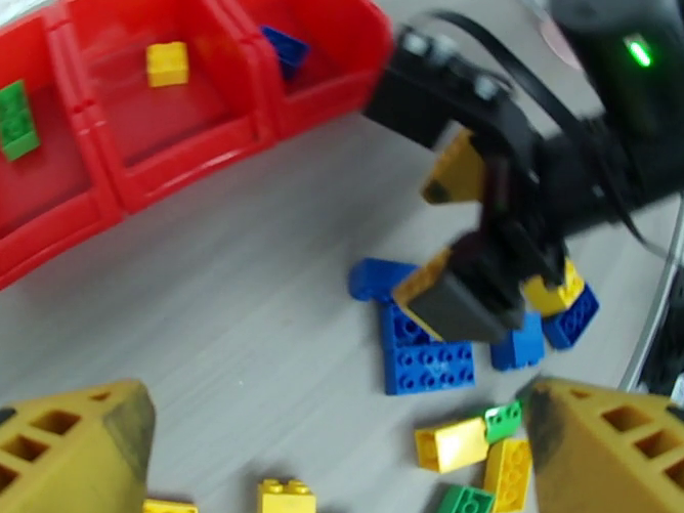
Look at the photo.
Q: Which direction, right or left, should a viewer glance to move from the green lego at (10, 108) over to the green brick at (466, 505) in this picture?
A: right
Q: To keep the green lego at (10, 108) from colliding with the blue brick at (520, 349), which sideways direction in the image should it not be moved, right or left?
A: right
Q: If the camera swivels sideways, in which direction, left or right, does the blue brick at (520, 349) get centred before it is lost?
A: right
